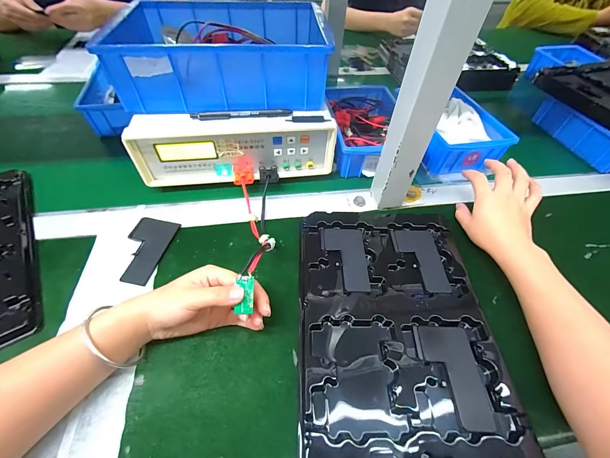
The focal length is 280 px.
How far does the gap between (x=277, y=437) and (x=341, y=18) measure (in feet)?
2.466

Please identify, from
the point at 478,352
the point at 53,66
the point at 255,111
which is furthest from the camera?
the point at 53,66

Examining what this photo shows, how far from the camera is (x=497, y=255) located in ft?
1.100

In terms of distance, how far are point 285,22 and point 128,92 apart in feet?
0.937

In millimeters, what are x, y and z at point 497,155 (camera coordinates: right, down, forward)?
(322, -124, 470)

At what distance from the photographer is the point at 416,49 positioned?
286 mm

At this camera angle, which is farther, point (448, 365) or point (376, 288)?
point (376, 288)

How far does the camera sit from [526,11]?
0.964 metres

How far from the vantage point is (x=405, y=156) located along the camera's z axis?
0.358 m

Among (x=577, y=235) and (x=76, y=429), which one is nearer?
(x=76, y=429)

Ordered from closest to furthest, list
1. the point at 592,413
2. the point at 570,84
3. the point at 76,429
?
the point at 592,413 → the point at 76,429 → the point at 570,84

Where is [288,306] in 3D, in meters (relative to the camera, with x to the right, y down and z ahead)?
(-0.019, 0.092, 0.333)

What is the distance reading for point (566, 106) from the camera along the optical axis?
0.549m

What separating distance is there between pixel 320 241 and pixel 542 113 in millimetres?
579

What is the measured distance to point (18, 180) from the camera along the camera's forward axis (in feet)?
1.468

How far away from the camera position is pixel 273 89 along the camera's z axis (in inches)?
15.20

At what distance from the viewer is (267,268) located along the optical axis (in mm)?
367

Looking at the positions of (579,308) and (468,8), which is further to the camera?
(579,308)

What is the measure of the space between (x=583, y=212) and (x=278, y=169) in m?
0.493

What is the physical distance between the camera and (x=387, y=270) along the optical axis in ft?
1.186

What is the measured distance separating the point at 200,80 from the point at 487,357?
0.480 metres

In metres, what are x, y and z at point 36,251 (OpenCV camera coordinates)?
(-0.365, 0.030, 0.381)

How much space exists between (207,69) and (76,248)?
291 mm
